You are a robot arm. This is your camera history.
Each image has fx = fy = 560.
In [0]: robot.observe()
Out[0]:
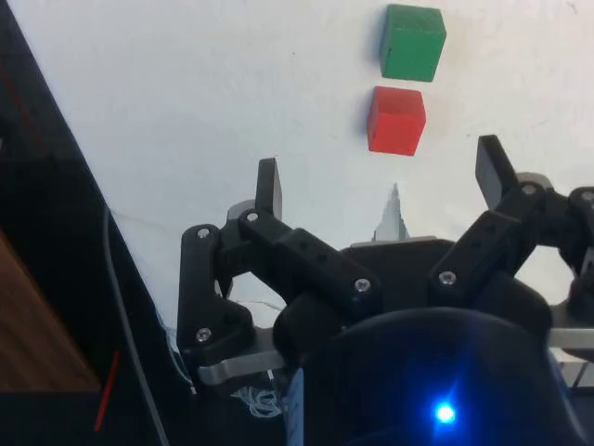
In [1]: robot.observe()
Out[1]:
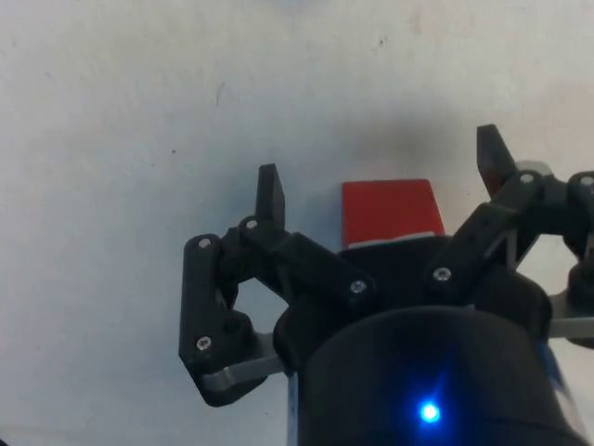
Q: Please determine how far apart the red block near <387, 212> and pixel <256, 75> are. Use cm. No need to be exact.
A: Around 9 cm.
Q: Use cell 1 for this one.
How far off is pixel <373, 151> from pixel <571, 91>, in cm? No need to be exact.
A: Around 10 cm.
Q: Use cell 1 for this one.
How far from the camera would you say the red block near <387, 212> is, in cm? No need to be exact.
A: Around 29 cm.
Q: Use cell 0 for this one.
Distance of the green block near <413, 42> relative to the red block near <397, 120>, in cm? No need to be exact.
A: Around 8 cm.
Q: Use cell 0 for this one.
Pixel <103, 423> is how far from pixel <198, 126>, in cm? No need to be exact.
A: Around 76 cm.
